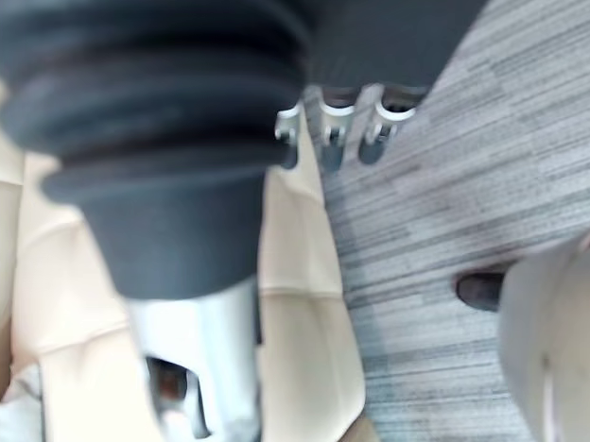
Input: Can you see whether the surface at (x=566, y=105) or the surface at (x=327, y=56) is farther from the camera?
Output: The surface at (x=566, y=105)
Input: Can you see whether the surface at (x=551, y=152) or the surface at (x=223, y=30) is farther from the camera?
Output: The surface at (x=551, y=152)
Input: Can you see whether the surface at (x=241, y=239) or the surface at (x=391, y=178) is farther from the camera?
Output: The surface at (x=391, y=178)
